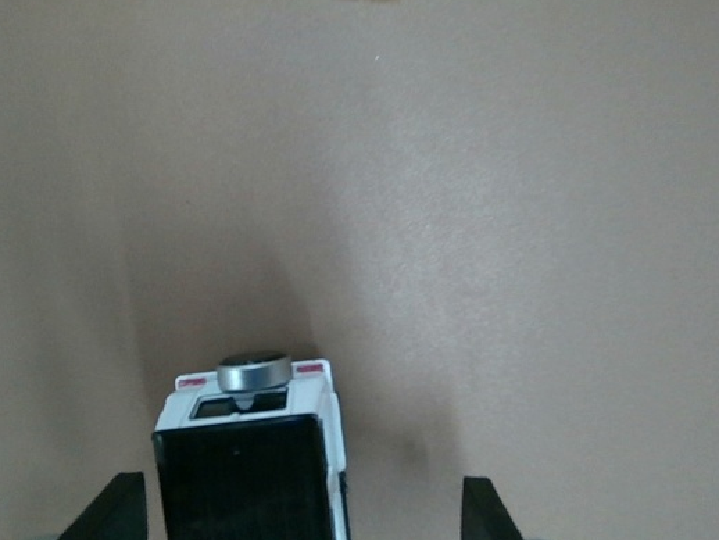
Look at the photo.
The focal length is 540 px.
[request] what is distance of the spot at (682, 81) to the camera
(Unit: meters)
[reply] Depth: 0.190 m.
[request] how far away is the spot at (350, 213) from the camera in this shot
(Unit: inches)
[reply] It's about 7.2 in away.
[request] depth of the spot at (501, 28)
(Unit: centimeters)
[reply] I'd say 18.6 cm.
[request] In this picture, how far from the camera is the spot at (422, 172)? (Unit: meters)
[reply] Roughly 0.184 m.
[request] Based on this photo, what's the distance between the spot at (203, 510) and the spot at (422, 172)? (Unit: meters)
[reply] My estimate is 0.123 m.
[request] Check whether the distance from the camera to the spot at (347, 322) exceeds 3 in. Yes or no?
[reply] Yes
